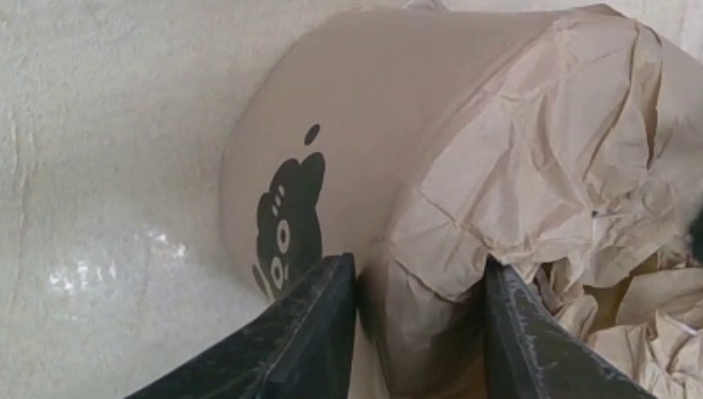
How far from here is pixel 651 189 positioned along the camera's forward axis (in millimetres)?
153

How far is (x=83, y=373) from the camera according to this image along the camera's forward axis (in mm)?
227

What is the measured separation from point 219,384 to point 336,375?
1.23 inches

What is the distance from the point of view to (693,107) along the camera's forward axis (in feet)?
0.496

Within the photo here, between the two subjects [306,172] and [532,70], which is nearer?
[532,70]

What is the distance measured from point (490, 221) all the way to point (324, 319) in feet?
0.135

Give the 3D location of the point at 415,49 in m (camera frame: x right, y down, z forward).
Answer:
(0.015, -0.035, 0.173)

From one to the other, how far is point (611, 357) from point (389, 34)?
9.7cm

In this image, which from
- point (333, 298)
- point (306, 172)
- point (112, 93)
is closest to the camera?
point (333, 298)

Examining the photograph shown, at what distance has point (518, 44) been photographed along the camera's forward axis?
0.463 feet

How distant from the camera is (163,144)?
223mm

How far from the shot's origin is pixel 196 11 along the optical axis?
0.219 metres

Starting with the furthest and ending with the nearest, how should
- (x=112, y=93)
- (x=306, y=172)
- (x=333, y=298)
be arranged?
(x=112, y=93) > (x=306, y=172) > (x=333, y=298)

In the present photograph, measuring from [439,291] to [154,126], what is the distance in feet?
0.384

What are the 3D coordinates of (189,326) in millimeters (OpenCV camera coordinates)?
(-47, 38, 238)

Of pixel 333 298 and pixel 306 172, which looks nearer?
pixel 333 298

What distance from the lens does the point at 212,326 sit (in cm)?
24.2

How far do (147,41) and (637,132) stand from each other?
0.136 m

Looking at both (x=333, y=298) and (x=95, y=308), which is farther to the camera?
(x=95, y=308)

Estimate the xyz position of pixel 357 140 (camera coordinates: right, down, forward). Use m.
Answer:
(0.002, -0.013, 0.162)

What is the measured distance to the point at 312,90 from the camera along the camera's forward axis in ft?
0.656

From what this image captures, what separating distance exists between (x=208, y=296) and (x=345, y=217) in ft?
0.326

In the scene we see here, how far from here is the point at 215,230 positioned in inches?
9.28
